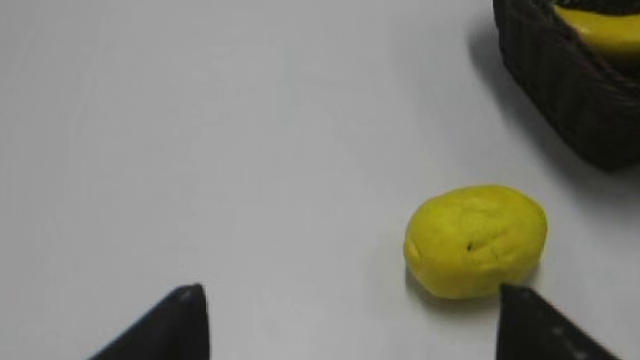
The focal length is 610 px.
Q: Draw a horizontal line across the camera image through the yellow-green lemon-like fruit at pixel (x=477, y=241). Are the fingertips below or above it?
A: below
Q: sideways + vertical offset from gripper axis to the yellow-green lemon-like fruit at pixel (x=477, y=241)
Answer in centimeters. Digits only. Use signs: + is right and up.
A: [6.8, -7.7]
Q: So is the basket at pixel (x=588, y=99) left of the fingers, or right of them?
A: right
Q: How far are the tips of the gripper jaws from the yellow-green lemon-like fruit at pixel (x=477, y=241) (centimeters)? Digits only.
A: 21.7
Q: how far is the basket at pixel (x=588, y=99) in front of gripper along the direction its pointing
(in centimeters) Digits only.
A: 25.4
